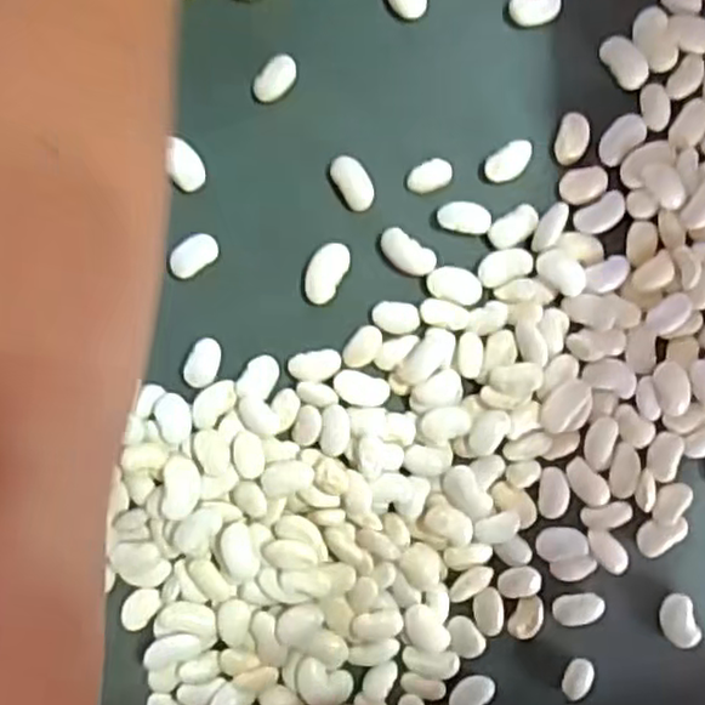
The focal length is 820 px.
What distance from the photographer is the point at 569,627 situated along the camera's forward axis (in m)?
0.341

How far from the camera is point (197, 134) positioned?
0.325 meters

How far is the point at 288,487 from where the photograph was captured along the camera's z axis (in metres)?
0.323

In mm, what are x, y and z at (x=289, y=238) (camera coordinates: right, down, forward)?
(-25, -46, 332)

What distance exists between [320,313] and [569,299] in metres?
0.101

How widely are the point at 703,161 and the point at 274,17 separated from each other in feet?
0.589

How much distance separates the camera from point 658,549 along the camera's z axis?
339 mm

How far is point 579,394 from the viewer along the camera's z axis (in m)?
0.328

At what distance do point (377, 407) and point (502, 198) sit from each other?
9.8 cm

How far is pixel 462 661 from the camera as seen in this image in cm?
34.3

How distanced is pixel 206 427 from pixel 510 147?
165 mm

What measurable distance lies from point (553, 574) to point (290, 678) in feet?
0.388

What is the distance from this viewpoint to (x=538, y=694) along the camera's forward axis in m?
0.343

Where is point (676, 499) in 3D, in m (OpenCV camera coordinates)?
(0.135, 0.061, 0.337)

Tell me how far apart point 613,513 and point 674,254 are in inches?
4.31

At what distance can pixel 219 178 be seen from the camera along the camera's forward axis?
0.328m

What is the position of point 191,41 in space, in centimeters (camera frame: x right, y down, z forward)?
(-6.3, -12.0, 32.4)

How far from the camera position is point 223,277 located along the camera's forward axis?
0.332 m
